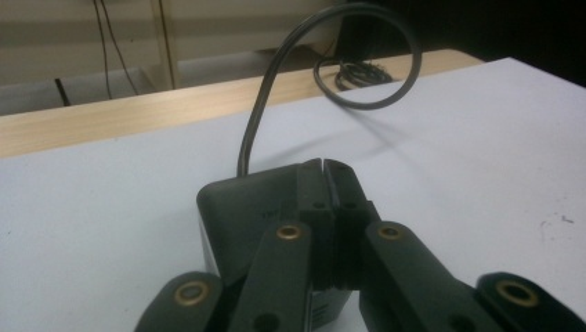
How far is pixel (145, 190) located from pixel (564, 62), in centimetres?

97.7

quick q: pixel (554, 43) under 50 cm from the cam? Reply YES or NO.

NO

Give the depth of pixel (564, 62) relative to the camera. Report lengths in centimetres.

73.7

